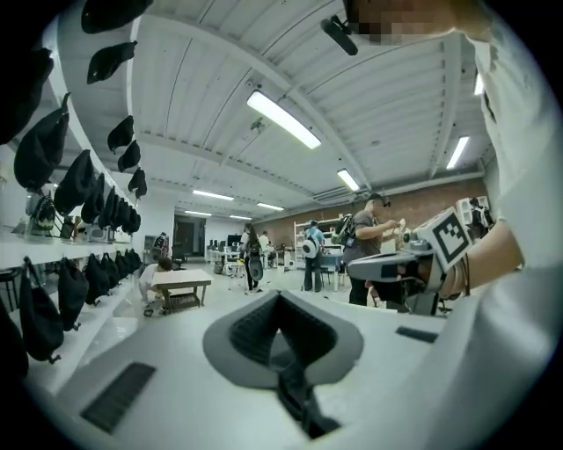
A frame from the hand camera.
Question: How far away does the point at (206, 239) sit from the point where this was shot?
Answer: 485cm

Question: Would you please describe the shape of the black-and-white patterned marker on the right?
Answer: The marker is square, with a blocky pattern inside it.

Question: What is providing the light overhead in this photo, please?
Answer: Long, bright ceiling lights

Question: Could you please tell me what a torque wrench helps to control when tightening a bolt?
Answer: The turning force applied

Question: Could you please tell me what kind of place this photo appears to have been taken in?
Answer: It appears to be a large indoor workshop or lab with several people in the background.

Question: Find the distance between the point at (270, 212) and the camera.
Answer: 512cm

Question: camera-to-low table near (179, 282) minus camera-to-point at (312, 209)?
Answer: -348cm

